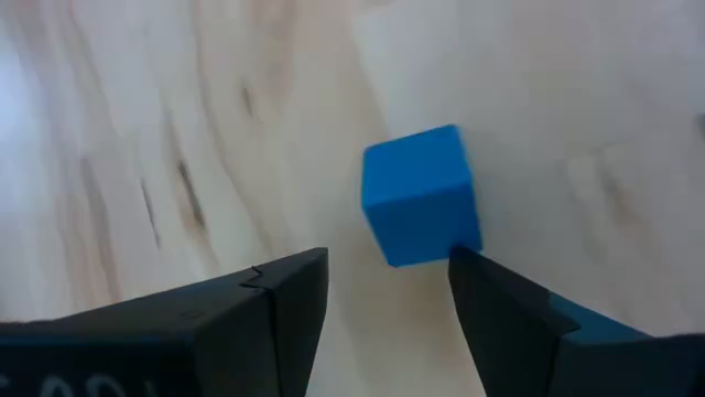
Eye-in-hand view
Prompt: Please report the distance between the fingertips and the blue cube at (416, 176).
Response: 29 mm, roughly.

